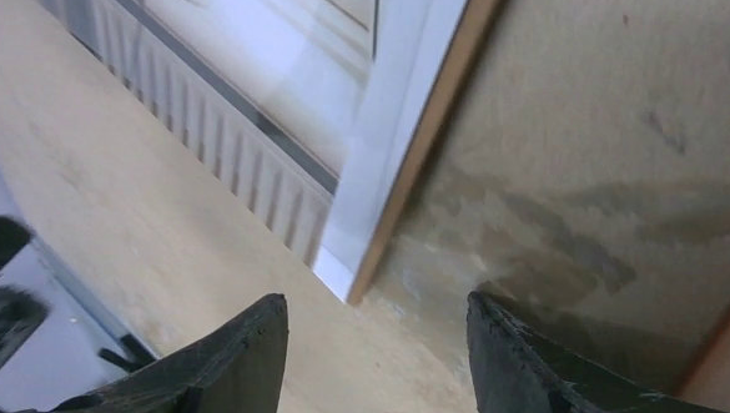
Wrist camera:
I'd like the distance from the camera to pixel x=417, y=258. Tell me briefly. Answer: Roughly 15.7 cm from the viewpoint.
What is the true 3D distance from pixel x=426, y=331 to pixel x=499, y=346? Tell me briefly. Answer: Roughly 6.8 cm.
Looking at this photo, what's the depth of pixel x=499, y=346? Tell me briefly. Answer: About 10.5 cm.
Is it pixel x=426, y=331 or pixel x=492, y=26 that's closer to the camera? Tell me briefly. Answer: Pixel x=492, y=26 is closer.
Can you tell me whether pixel x=729, y=145 or pixel x=242, y=20 is closer to the camera? Tell me briefly. Answer: Pixel x=729, y=145, it seems.
Where along the depth axis is pixel x=565, y=122, counting from the camera? Tell me briefly. Answer: 10.5 cm or so.
What's the as-the-crow-flies distance from pixel x=417, y=258 to pixel x=565, y=122? Tell me briefly. Answer: Straight line: 6.6 cm.
